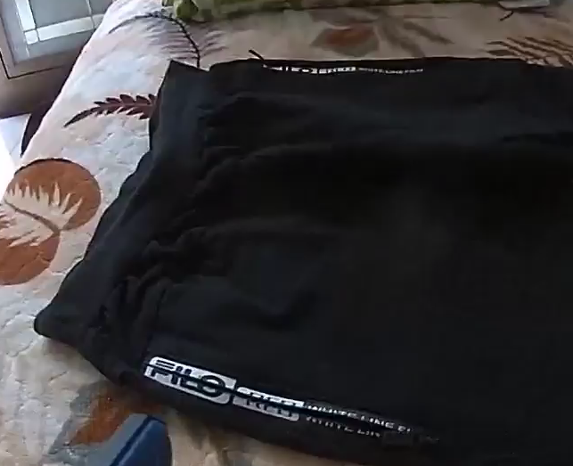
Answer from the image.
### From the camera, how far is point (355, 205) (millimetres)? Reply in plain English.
Around 319 millimetres.

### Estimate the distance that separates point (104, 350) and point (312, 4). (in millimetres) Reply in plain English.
roughly 433 millimetres

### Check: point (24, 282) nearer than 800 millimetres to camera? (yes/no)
Yes.

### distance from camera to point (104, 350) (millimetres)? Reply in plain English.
Close to 259 millimetres.

